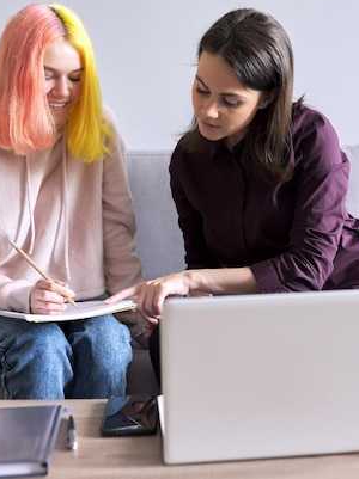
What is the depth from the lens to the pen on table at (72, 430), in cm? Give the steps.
Edges: (69, 415), (72, 451)
Physical size across the view ≈ 4.4 cm
Size in the image = sqrt((72 - 69)^2 + (451 - 415)^2) = 36 px
Focal length ≈ 760 px
Depth = focal length * physical size / size in the image = 760 * 4.4 / 36 = 92.9 cm
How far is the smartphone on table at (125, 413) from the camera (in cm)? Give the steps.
Edges: (103, 415), (158, 415)
Physical size across the view ≈ 7.3 cm
Size in the image = 158 - 103 = 55 px
Depth = focal length * physical size / size in the image = 760 * 7.3 / 55 = 100.9 cm
